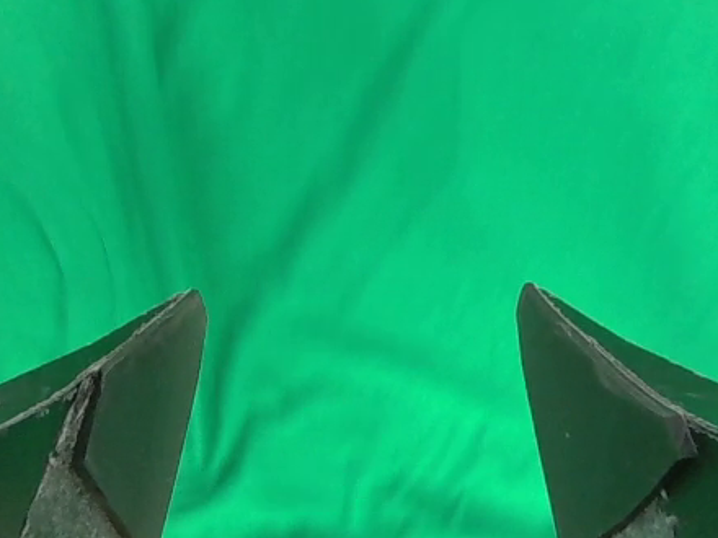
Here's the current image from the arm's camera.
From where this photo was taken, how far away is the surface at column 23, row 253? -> Approx. 25.8cm
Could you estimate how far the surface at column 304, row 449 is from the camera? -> Approx. 31.0cm
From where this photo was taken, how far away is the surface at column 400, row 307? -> Approx. 31.7cm
